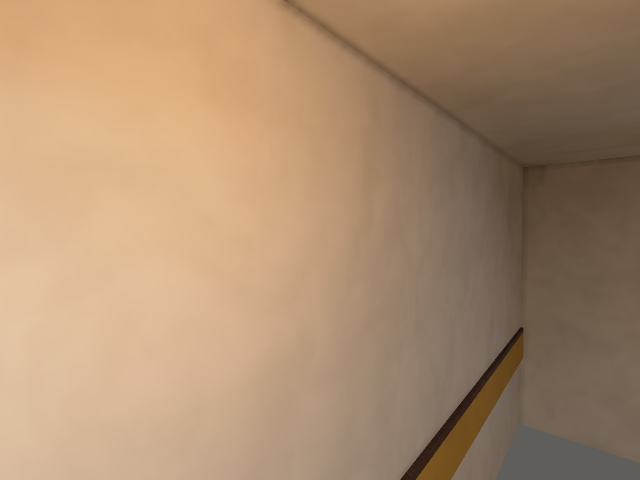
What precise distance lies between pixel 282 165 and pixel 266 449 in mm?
788

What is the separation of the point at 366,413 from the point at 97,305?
107.8cm

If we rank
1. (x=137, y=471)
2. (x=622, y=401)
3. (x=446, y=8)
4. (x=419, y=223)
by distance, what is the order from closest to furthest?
(x=137, y=471) < (x=446, y=8) < (x=419, y=223) < (x=622, y=401)

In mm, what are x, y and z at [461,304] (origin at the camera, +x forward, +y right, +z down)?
(2185, 924, 421)

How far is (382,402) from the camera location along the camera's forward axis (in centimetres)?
141.0

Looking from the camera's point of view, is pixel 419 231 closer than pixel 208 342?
No

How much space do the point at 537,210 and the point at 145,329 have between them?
4093 millimetres

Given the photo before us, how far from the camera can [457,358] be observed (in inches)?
84.43

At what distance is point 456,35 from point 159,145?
1.023 m

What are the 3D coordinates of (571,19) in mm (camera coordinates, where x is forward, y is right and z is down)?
(1038, 780, -684)

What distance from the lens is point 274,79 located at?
3.004ft

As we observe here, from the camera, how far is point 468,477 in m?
2.381

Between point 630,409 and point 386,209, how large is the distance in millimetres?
3741

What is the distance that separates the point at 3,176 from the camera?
506mm

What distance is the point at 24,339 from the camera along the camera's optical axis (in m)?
0.528

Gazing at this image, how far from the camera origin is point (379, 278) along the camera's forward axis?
1.370 meters

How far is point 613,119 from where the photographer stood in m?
2.046

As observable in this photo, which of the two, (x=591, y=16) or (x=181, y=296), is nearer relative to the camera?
(x=181, y=296)

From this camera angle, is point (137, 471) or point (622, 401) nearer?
point (137, 471)

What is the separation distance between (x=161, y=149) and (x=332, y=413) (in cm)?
97.7

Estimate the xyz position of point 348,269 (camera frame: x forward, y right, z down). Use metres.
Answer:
(1.201, 0.102, 0.106)

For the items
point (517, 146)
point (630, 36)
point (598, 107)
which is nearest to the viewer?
point (630, 36)

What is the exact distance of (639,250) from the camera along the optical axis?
316.1 cm
